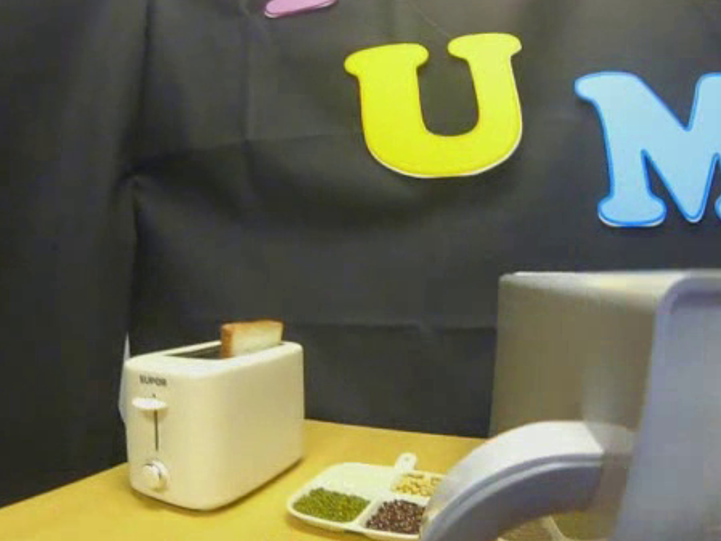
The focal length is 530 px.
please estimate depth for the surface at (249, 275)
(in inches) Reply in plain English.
From where the picture was taken, the surface at (249, 275) is about 35.4 inches away.
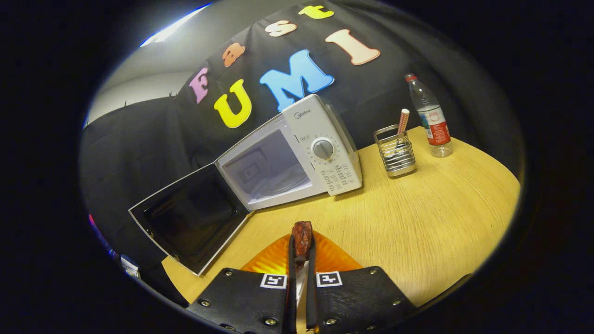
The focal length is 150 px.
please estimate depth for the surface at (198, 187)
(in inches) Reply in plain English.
From where the picture was taken, the surface at (198, 187) is about 14.3 inches away.
